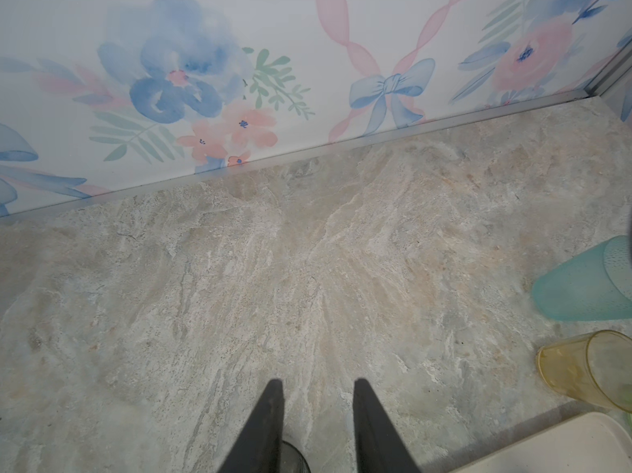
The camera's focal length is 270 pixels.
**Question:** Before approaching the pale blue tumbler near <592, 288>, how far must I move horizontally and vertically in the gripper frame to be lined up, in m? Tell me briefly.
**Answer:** You'd move 0.299 metres right and 0.096 metres down.

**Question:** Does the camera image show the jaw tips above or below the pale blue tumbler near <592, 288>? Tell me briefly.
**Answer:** The jaw tips appear below the pale blue tumbler near <592, 288> in the camera image.

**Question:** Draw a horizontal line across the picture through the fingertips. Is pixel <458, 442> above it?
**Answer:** No.

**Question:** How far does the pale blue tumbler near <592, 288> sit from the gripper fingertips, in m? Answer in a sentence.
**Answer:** The distance separating the pale blue tumbler near <592, 288> from the fingertips is 0.362 metres.

